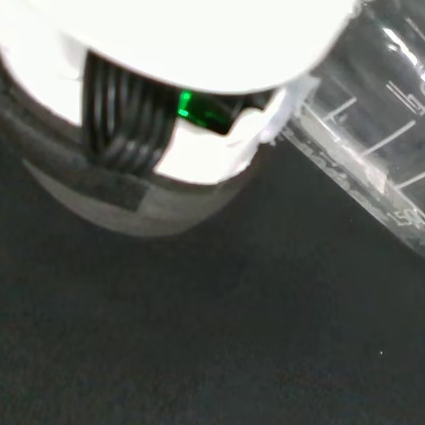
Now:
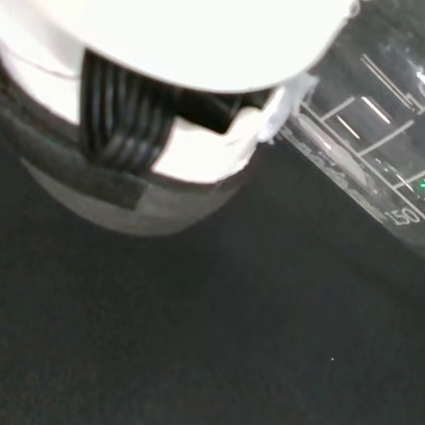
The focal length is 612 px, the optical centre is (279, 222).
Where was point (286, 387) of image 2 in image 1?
[334, 385]
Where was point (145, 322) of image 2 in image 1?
[177, 328]
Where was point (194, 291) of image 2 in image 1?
[225, 293]
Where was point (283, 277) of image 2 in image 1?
[319, 271]
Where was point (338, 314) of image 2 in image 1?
[383, 305]
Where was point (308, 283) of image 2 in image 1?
[347, 275]
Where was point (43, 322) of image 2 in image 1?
[75, 335]
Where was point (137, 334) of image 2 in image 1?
[170, 340]
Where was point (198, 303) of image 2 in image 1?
[230, 305]
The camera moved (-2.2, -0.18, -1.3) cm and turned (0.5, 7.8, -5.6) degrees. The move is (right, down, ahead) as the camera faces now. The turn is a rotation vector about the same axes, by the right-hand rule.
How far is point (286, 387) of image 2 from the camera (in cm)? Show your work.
In image 1: (334, 385)
Lens distortion: small
Without the rotation = (334, 385) rotated by (-0.5, -7.8, 5.6) degrees = (234, 391)
Disparity in x = 234 - 286 = -52 px
Pixels from centre = 234 - 279 = -45 px
Depth = (focal length * move right - pixels from centre * move ahead) / disparity = (612 * (-2.2) - (-45) * (-1.3)) / (-52) = (-1346.4 - 58.5) / (-52) = -1404.9 / (-52) = 27.0 cm
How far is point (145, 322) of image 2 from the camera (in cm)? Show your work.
In image 1: (177, 328)
Lens distortion: small
Without the rotation = (177, 328) rotated by (-0.5, -7.8, 5.6) degrees = (78, 322)
Disparity in x = 78 - 145 = -67 px
Pixels from centre = 78 - 279 = -201 px
Depth = (focal length * move right - pixels from centre * move ahead) / disparity = (612 * (-2.2) - (-201) * (-1.3)) / (-67) = (-1346.4 - 261.3) / (-67) = -1607.7 / (-67) = 24.0 cm
